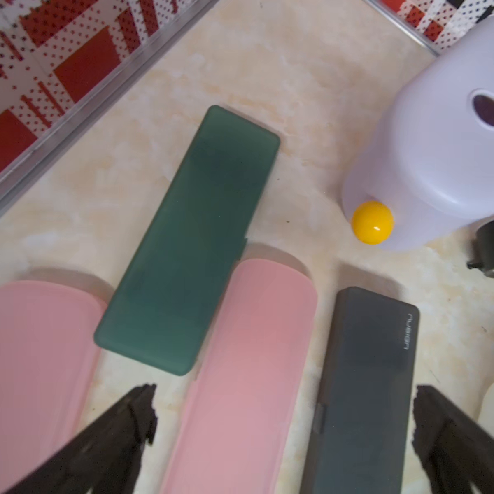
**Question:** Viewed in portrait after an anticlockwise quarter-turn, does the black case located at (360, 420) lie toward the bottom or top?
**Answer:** top

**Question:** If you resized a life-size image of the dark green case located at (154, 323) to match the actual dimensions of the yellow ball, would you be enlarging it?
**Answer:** no

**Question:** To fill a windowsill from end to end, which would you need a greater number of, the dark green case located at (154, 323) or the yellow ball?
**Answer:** the yellow ball

